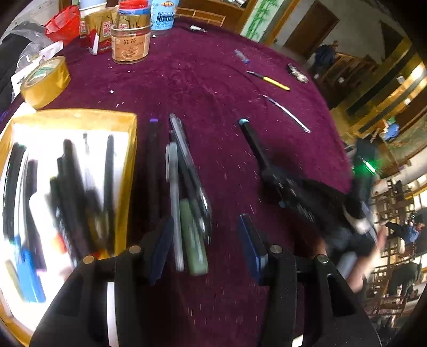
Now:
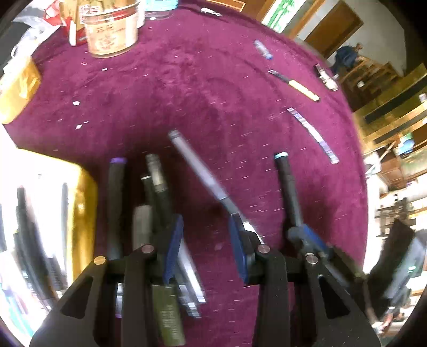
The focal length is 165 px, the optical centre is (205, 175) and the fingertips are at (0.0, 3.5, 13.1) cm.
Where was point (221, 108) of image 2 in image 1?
[215, 95]
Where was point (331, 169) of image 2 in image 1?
[304, 136]
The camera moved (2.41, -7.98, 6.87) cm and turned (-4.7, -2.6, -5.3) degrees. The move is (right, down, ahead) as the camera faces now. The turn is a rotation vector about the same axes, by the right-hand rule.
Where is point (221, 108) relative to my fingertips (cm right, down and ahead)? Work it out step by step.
Same point in image 1: (215, 95)
Lens distortion: too large to triangulate
Estimated depth: about 18.5 cm
Right of the camera: about 1.9 cm
Down from the camera: about -8.0 cm
Offset = (right, down, depth) - fingertips = (1.9, -8.0, 18.5) - (0.0, 3.5, 13.1) = (1.9, -11.5, 5.4) cm
Is that point where the fingertips would close? no
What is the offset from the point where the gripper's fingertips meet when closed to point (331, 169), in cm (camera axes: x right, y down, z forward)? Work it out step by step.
Same point in image 1: (304, 136)
Lens distortion: too large to triangulate
Estimated depth: about 22.6 cm
Right of the camera: about 22.1 cm
Down from the camera: about -1.1 cm
Offset = (right, down, depth) - fingertips = (22.1, -1.1, 22.6) - (0.0, 3.5, 13.1) = (22.1, -4.6, 9.5) cm
Is that point where the fingertips would close? no
